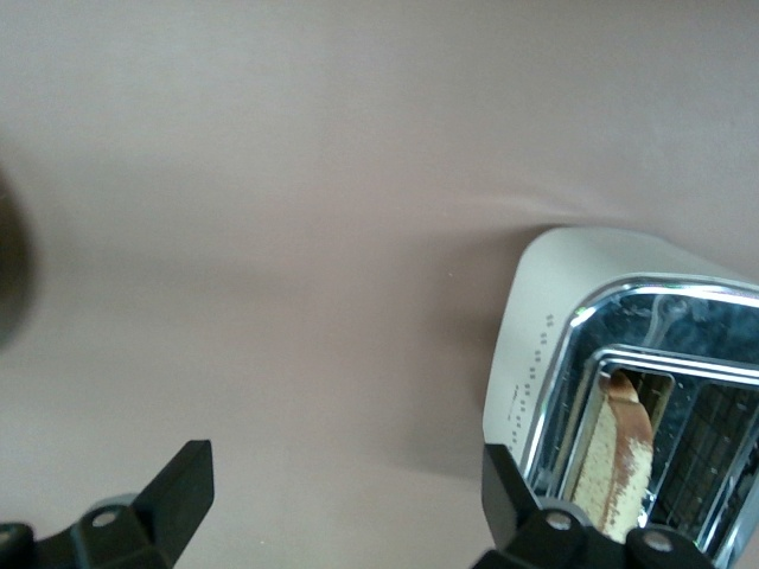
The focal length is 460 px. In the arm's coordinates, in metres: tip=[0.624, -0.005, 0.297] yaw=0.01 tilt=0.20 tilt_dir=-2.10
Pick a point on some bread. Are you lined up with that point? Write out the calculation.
Bread: pixel (614, 471)
Where the gripper would land: (399, 260)
Gap right in the image ≈ 0.130 m
Gap up in the image ≈ -0.065 m
Image right, in the arm's axes = (cos(yaw), sin(yaw)) = (cos(0.01), sin(0.01)) = (1.000, 0.010)
Image up, in the arm's axes = (-sin(yaw), cos(yaw)) = (-0.010, 1.000)
Move = gap right * image right + gap up * image up = 0.130 * (1.000, 0.010) + (-0.065) * (-0.010, 1.000) = (0.131, -0.064) m
New position = tip + move = (0.624, -0.005) + (0.131, -0.064) = (0.755, -0.069) m
Distance to move = sqrt(0.131^2 + (-0.064)^2) = 0.146 m
Lined up (within 0.02 m)? 0.146 >= 0.02, so no
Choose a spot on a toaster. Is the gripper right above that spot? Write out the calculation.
Toaster: pixel (605, 302)
Where the gripper would land: (399, 260)
Gap right in the image ≈ 0.129 m
Gap up in the image ≈ 0.018 m, ignoring height (the point only appears below the landing spot because of the viewpoint)
Image right, in the arm's axes = (cos(yaw), sin(yaw)) = (cos(0.01), sin(0.01)) = (1.000, 0.010)
Image up, in the arm's axes = (-sin(yaw), cos(yaw)) = (-0.010, 1.000)
Move = gap right * image right + gap up * image up = 0.129 * (1.000, 0.010) + 0.018 * (-0.010, 1.000) = (0.129, 0.019) m
New position = tip + move = (0.624, -0.005) + (0.129, 0.019) = (0.753, 0.014) m
Distance to move = sqrt(0.129^2 + 0.019^2) = 0.130 m
Lined up (within 0.02 m)? 0.130 >= 0.02, so no
